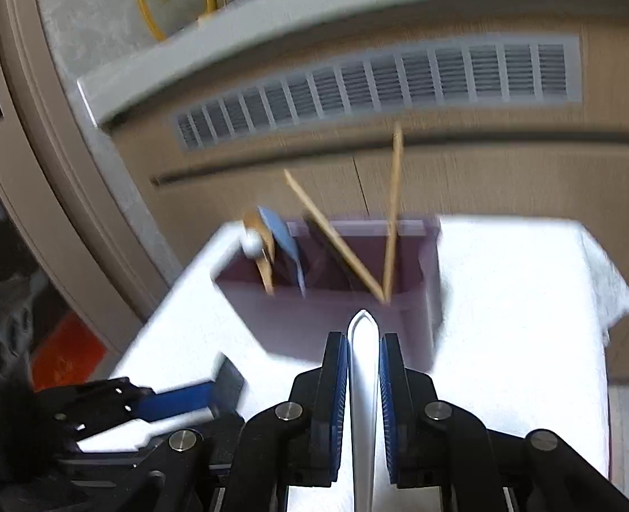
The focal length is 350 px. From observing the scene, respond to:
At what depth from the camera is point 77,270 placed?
0.637 metres

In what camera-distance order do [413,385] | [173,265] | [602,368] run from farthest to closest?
[173,265] → [602,368] → [413,385]

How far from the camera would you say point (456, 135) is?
369 mm

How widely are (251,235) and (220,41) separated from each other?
264 millimetres

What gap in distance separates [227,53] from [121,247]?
462 millimetres

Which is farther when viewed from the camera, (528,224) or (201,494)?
(528,224)

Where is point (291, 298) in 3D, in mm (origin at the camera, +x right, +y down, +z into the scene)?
(-17, 31, 255)

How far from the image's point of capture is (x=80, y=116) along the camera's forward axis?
0.538 metres

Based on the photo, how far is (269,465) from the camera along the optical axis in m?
0.059

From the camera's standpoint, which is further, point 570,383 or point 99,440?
point 99,440

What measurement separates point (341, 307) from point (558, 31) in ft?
1.126

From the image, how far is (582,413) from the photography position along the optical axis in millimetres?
187

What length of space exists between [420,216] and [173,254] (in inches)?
23.08

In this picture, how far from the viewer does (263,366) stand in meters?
0.344

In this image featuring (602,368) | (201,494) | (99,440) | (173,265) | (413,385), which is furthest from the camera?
(173,265)

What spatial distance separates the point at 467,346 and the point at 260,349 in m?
0.212

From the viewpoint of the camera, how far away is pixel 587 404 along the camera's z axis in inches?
7.45

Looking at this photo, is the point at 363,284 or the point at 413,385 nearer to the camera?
the point at 413,385

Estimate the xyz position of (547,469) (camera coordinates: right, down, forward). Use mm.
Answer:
(44, 43, 47)

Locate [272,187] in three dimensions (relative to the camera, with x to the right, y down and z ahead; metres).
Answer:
(-0.067, -0.106, 0.534)

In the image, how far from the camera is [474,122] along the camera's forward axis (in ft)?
1.123

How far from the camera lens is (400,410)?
0.247 feet

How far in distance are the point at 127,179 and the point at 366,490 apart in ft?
2.428
